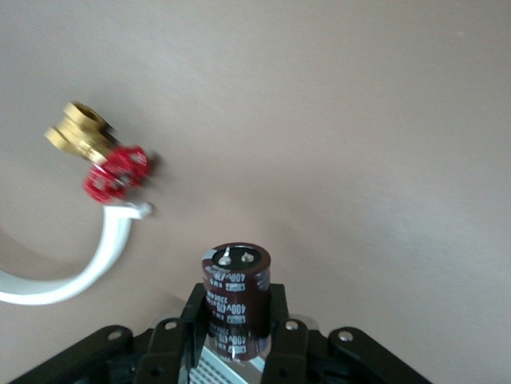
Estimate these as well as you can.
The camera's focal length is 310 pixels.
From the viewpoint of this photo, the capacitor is 0.129 m away.
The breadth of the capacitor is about 0.027 m.
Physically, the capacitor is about 0.052 m in length.
